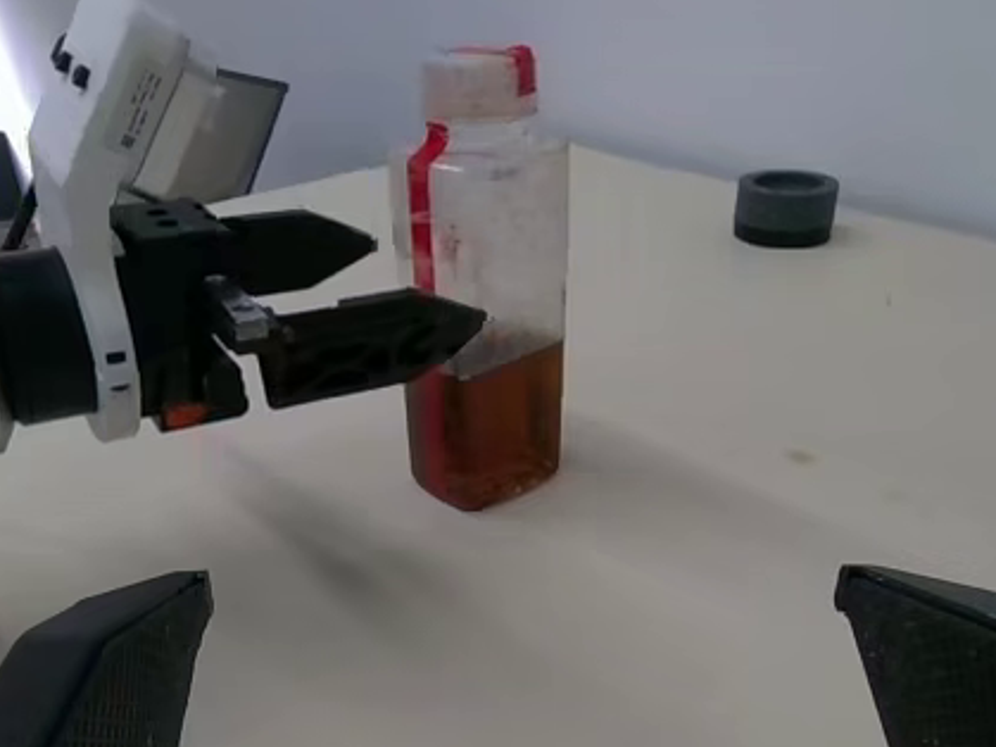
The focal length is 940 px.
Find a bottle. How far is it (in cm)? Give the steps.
Position in the image: (490, 298)
Endpoints: (480, 48), (480, 510)
Apparent size = 510 - 48 = 462 px
True size ~ 16.0 cm
Distance = focal length * true size / apparent size = 940 * 16.0 / 462 = 32.6 cm
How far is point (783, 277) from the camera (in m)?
0.552
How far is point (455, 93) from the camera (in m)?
0.296
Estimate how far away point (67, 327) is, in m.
0.262
